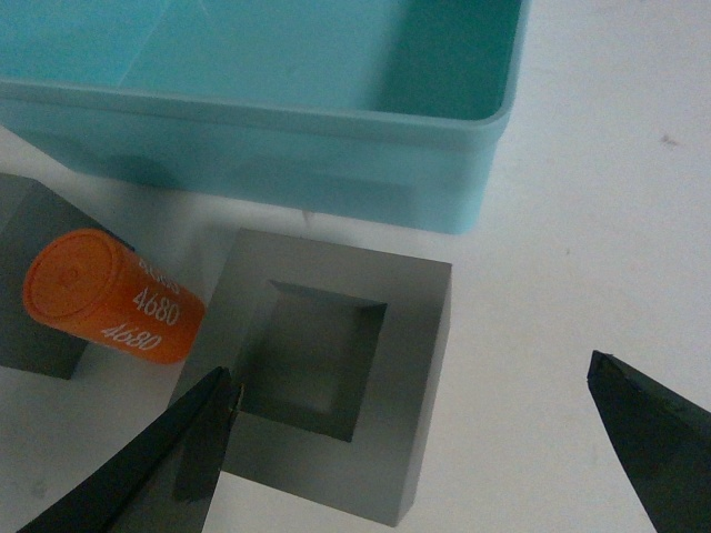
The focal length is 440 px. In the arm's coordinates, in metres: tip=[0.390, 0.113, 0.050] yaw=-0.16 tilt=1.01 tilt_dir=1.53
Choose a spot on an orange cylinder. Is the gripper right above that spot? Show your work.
Orange cylinder: pixel (90, 289)
Spot straight below the gripper: (406, 410)
Offset right in the image ~ -0.133 m
Offset up in the image ~ 0.051 m
Image right, in the arm's axes = (cos(yaw), sin(yaw)) = (cos(-0.16), sin(-0.16)) = (0.987, -0.159)
Image up, in the arm's axes = (-sin(yaw), cos(yaw)) = (0.159, 0.987)
Move = offset right * image right + offset up * image up = -0.133 * (0.987, -0.159) + 0.051 * (0.159, 0.987) = (-0.123, 0.071) m
Target = tip + move = (0.390, 0.113) + (-0.123, 0.071) = (0.267, 0.184) m
Length of the move = sqrt((-0.123)**2 + 0.071**2) = 0.142 m
Lined up (within 0.02 m)? 0.142 >= 0.02, so no
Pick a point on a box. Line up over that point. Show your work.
Box: pixel (329, 332)
Spot straight below the gripper: (406, 410)
Offset right in the image ~ -0.029 m
Offset up in the image ~ 0.031 m
Image right, in the arm's axes = (cos(yaw), sin(yaw)) = (cos(-0.16), sin(-0.16)) = (0.987, -0.159)
Image up, in the arm's axes = (-sin(yaw), cos(yaw)) = (0.159, 0.987)
Move = offset right * image right + offset up * image up = -0.029 * (0.987, -0.159) + 0.031 * (0.159, 0.987) = (-0.024, 0.035) m
Target = tip + move = (0.390, 0.113) + (-0.024, 0.035) = (0.366, 0.148) m
Length of the move = sqrt((-0.024)**2 + 0.035**2) = 0.042 m
Lined up to begin with (within 0.02 m)? 0.042 >= 0.02, so no
